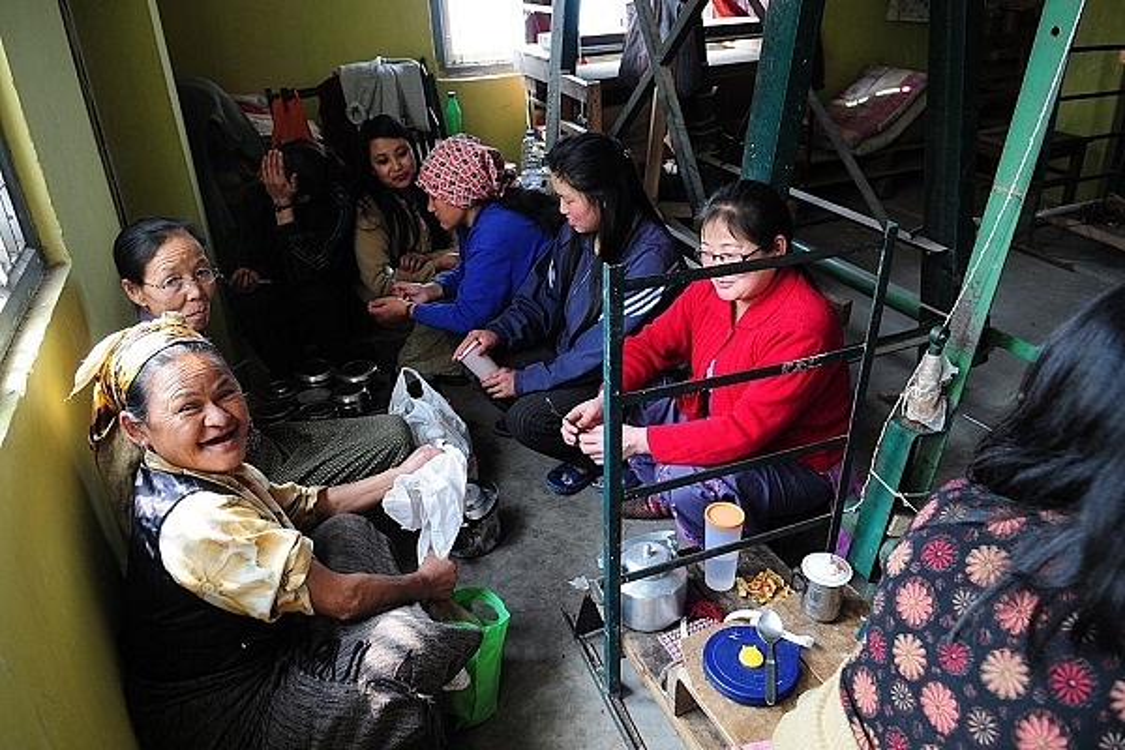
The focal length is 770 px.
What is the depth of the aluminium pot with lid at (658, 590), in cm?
206.2
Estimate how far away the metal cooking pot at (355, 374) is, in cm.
344.5
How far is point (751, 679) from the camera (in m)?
1.748
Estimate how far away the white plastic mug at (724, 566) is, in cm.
214.5
